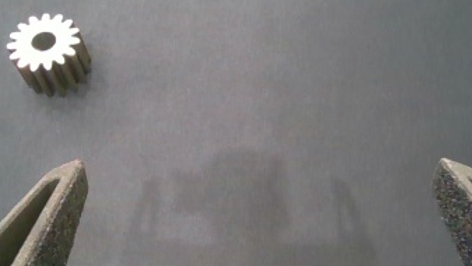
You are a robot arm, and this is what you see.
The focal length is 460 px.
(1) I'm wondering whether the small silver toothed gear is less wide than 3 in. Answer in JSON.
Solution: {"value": true}
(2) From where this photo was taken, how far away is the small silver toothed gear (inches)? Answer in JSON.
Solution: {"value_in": 10.7}
